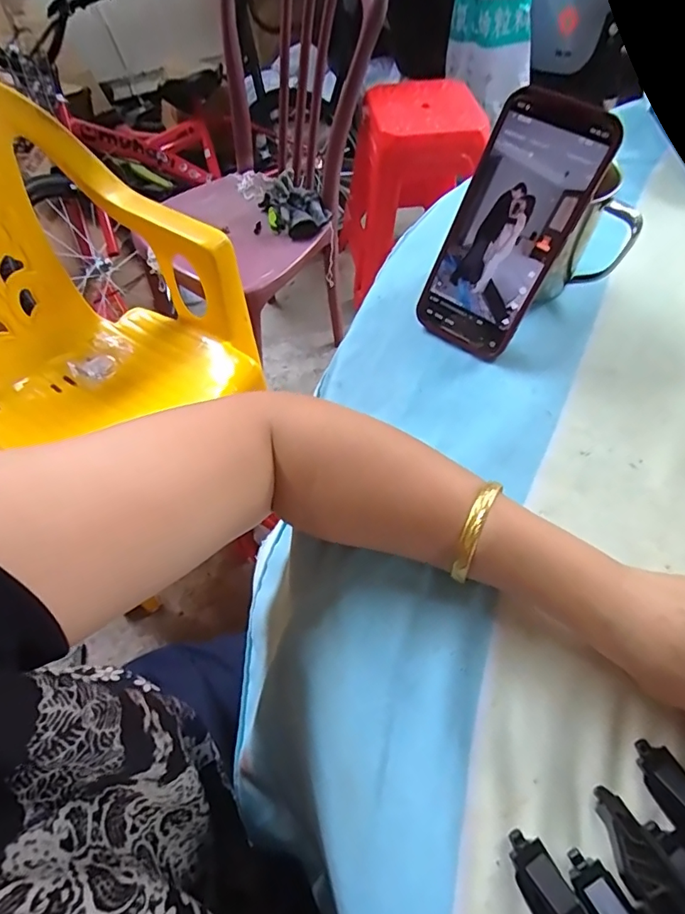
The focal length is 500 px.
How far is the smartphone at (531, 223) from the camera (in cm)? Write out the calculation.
Edge pixels: (576, 98), (452, 345)
Physical size across the line of sight ≈ 19.3 cm
Size in pixels = √((576 − 452)² + (345 − 98)²) = 276 px
Depth = focal length × physical size / size in pixels = 500 × 19.3 / 276 = 35.0 cm
